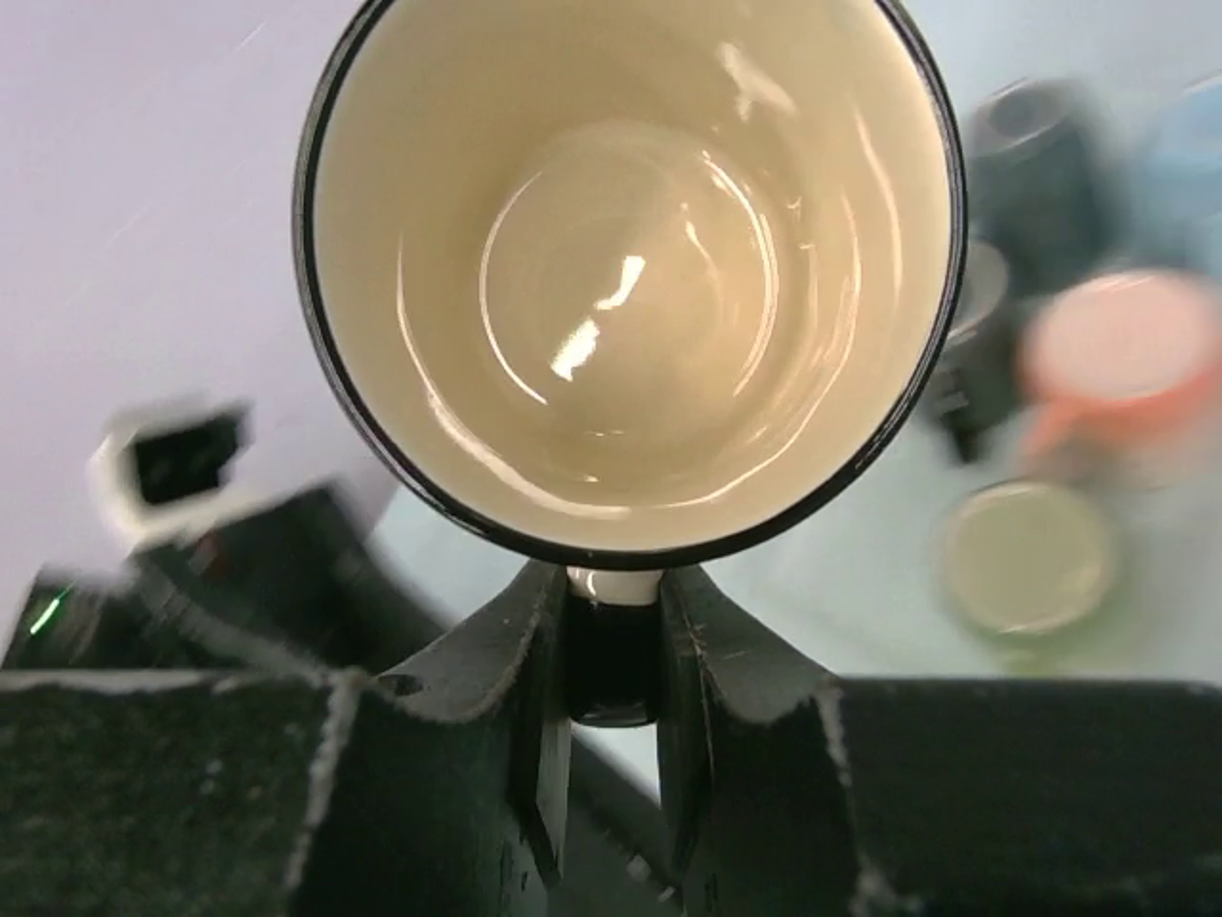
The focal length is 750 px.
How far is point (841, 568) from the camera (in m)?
0.481
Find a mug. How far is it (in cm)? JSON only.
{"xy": [631, 249], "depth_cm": 13.2}
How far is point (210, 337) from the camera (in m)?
0.681
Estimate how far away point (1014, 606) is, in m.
0.330
